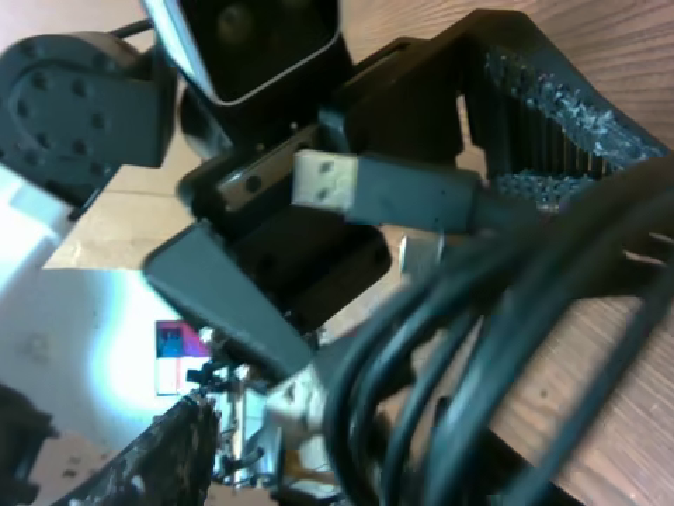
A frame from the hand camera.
- Which is closer to where the photo was taken from, the surface at (16, 257) or the rigid USB plug seen at (333, 179)?
- the rigid USB plug seen at (333, 179)
- How distant is the surface at (364, 160) from the rigid USB plug seen at (333, 179)? [centimetres]
- about 1.0 centimeters
- Compute the depth of the surface at (127, 331) in camera coordinates. [centimetres]
- about 309.0 centimeters
- Let me know the depth of the surface at (166, 435). [centimetres]
- about 7.1 centimeters
